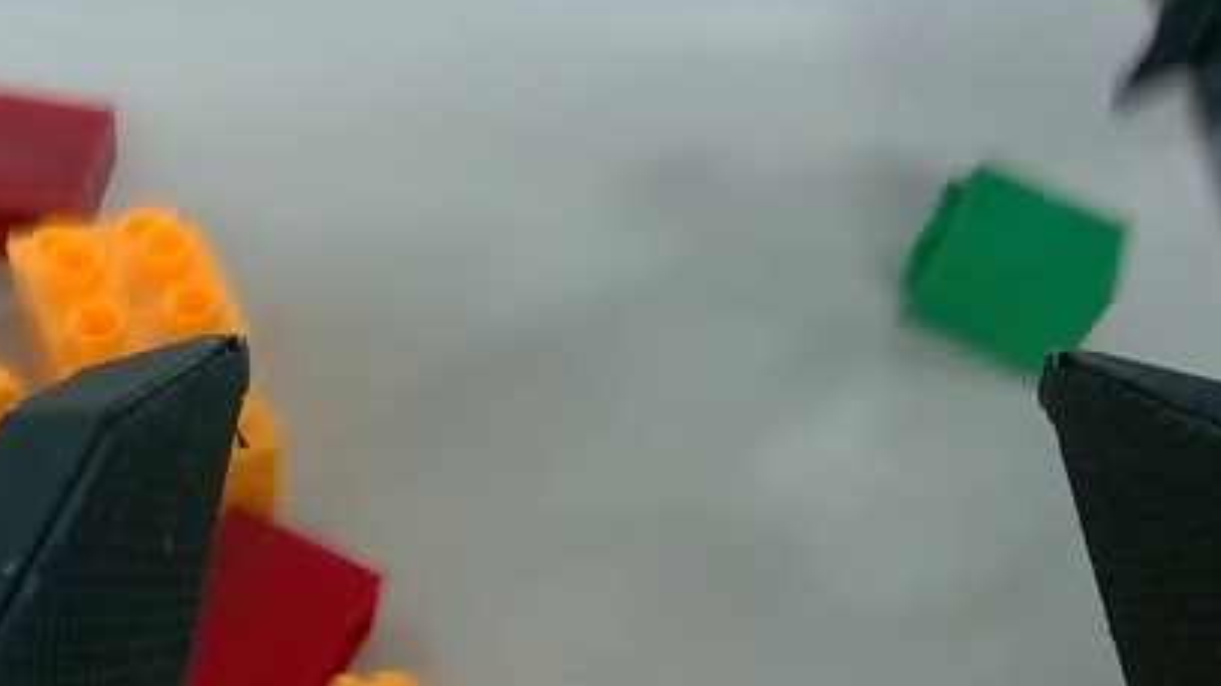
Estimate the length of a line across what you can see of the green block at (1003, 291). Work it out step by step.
Actual span ≈ 4.2 cm
Edges: (977, 350), (1048, 194)
Apparent span = √((1048 - 977)² + (350 - 194)²) = 171 px
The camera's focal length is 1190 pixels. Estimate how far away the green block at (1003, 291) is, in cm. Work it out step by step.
Depth = focal length · actual span / apparent span = 1190 · 4.2 / 171 = 29.2 cm
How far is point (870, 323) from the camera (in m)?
0.29
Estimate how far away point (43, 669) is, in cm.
6.4
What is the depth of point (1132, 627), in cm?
8.8
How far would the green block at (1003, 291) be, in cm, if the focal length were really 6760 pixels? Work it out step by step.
Depth = focal length · actual span / apparent span = 6760 · 4.2 / 171 = 166.0 cm
